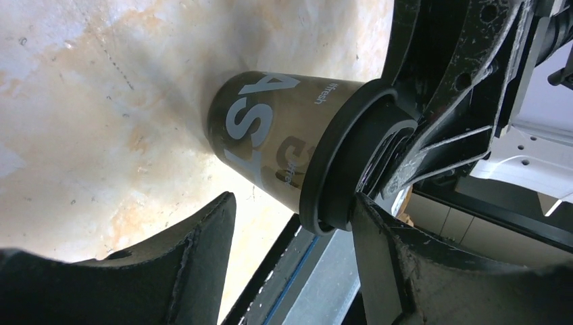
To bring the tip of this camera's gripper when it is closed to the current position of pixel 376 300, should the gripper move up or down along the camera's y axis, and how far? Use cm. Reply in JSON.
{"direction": "down", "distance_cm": 2.9}

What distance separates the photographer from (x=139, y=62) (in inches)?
5.60

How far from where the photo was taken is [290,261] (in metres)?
0.375

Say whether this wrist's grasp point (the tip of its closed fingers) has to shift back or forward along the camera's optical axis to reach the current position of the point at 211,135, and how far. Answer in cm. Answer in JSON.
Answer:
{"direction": "forward", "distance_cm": 3.9}

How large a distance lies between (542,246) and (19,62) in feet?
15.728

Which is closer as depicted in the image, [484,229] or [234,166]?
[234,166]

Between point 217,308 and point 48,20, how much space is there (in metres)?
0.129

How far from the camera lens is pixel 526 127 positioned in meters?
0.648

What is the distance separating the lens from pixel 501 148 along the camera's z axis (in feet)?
1.180

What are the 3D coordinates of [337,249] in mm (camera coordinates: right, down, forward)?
(82, 153, 516)

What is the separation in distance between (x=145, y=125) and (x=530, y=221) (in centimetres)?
454.1

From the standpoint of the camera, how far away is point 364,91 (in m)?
0.139

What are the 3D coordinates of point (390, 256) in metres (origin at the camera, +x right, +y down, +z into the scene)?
(0.030, 0.028, 0.087)

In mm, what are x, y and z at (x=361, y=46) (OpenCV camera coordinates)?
(81, -134, 336)

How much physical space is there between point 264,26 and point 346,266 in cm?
53.2

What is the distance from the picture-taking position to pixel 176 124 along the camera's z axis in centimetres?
17.2

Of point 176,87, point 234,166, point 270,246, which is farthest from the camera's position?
point 270,246

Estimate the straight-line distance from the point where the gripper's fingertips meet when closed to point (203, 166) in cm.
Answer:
8.0

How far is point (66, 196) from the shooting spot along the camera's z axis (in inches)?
5.34

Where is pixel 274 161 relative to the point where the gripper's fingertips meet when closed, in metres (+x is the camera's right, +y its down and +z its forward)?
(-0.009, -0.020, 0.002)

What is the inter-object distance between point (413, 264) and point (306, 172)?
7.3cm

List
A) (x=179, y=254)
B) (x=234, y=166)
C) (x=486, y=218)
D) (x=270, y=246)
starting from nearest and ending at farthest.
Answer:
1. (x=179, y=254)
2. (x=234, y=166)
3. (x=270, y=246)
4. (x=486, y=218)

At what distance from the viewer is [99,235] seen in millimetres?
155

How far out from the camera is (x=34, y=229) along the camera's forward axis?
129mm

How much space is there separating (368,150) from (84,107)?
0.421ft

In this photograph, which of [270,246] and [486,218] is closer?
[270,246]

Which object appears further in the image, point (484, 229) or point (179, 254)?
point (484, 229)
